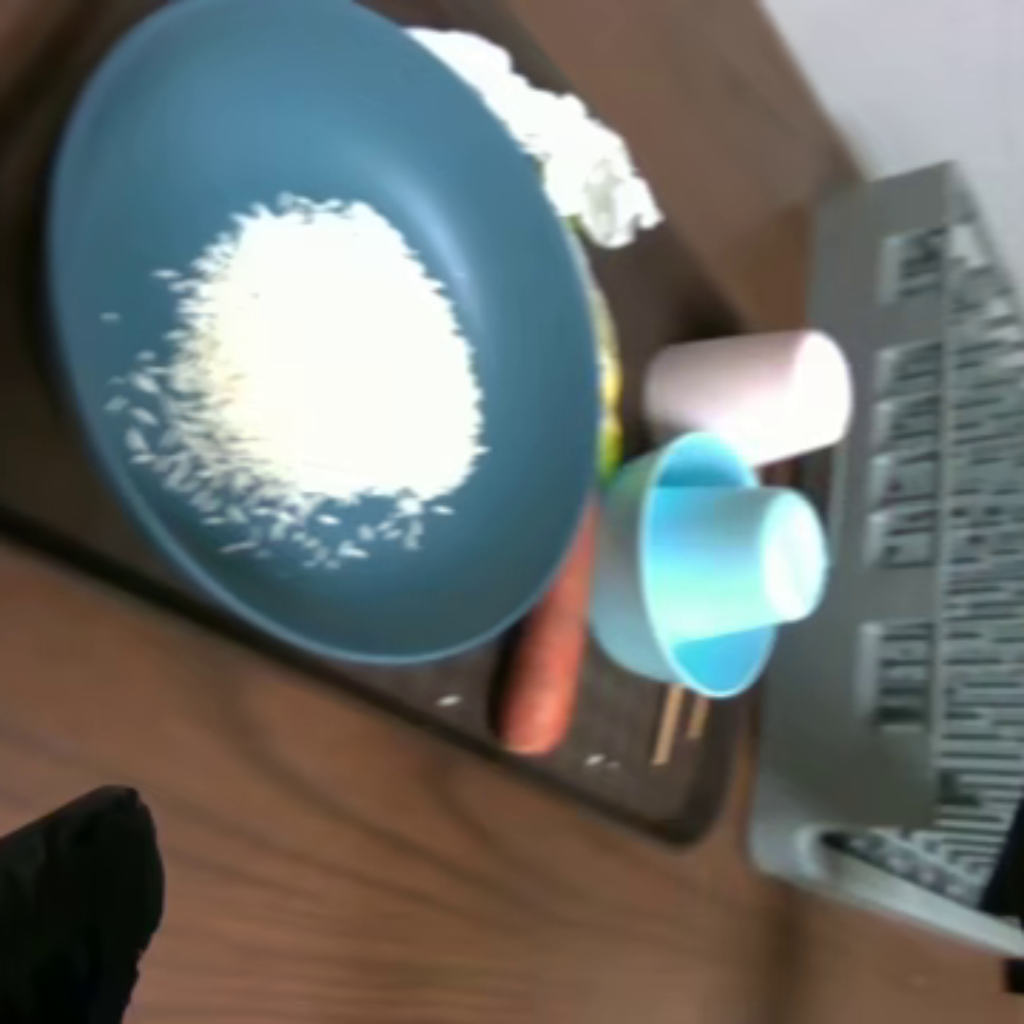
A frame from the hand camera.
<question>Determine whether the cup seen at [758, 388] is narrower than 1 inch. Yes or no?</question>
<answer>no</answer>
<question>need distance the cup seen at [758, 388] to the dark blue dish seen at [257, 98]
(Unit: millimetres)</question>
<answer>249 millimetres</answer>
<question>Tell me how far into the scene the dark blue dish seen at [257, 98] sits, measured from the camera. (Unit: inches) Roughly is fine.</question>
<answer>12 inches</answer>
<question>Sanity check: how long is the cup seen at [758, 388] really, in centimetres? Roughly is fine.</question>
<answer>10 centimetres</answer>
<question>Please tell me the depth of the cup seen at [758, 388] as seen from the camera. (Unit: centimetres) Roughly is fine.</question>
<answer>44 centimetres</answer>
